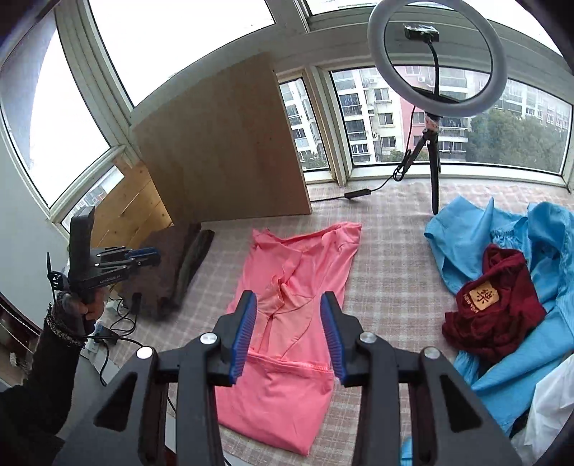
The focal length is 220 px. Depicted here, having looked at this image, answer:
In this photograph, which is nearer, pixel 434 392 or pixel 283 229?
pixel 434 392

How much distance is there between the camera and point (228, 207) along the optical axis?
2.103ft

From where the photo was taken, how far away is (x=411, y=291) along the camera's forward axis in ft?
1.105

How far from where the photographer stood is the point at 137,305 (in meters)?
0.480

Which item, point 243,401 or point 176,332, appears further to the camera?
point 176,332

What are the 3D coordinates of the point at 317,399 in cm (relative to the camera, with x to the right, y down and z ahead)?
(4.5, 24.2, 26.5)

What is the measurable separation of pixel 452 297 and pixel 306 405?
0.964ft

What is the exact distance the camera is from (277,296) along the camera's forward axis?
0.406 m

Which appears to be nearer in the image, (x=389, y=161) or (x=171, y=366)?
(x=171, y=366)

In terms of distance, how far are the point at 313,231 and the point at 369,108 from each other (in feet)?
1.165

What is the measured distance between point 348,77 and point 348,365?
22.72 inches

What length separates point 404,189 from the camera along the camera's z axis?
0.491 m

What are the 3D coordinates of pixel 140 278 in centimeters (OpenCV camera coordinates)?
(-40.7, 11.2, 50.8)

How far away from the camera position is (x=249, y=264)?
488 millimetres

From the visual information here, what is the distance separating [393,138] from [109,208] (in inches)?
36.36

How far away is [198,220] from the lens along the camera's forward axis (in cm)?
73.2

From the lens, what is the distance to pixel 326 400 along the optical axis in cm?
26.1

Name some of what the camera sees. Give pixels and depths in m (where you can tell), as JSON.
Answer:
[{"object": "table", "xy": [391, 251], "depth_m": 0.407}, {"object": "pink garment", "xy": [287, 305], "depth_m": 0.390}, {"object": "dark red garment", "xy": [499, 315]}, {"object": "ring light", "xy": [436, 57]}]
